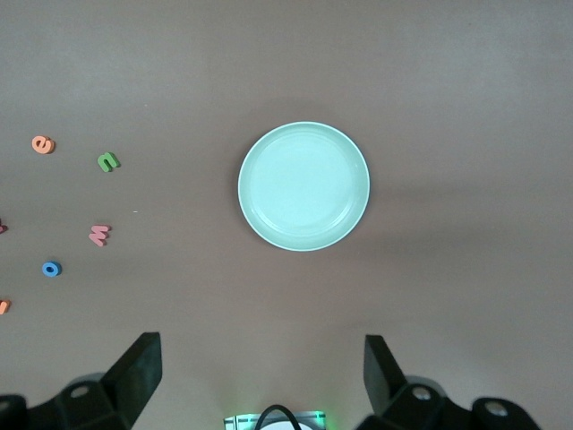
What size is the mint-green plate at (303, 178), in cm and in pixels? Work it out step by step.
Actual size ≈ 19.7 cm
Edges: (238, 186), (369, 186)
Size in pixels = 369 - 238 = 131 px
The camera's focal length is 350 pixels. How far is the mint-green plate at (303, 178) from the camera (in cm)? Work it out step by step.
Depth = focal length * actual size / size in pixels = 350 * 19.7 / 131 = 52.6 cm
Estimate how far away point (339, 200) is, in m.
0.55
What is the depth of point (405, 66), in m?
0.50
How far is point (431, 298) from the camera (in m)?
0.61
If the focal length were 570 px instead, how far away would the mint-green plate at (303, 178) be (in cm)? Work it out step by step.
Depth = focal length * actual size / size in pixels = 570 * 19.7 / 131 = 85.7 cm
